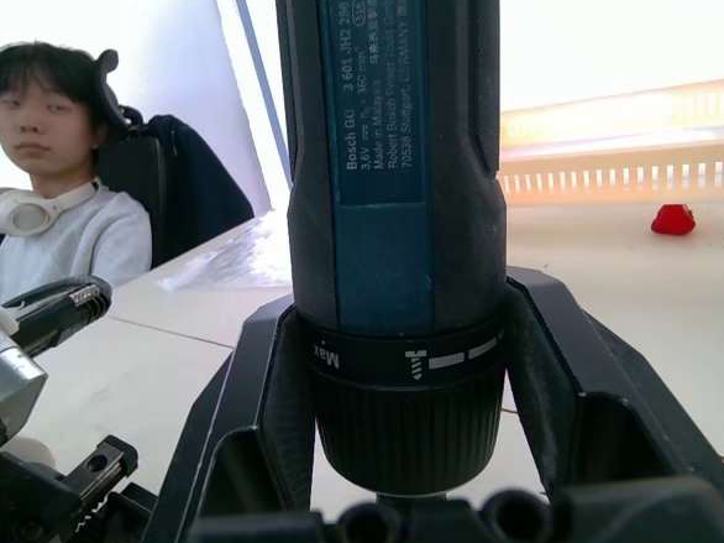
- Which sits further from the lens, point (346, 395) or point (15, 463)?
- point (15, 463)
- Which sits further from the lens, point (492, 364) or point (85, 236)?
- point (85, 236)
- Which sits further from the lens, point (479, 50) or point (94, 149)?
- point (94, 149)
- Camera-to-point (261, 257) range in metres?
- approximately 0.635m
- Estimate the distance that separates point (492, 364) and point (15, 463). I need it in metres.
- approximately 0.121m
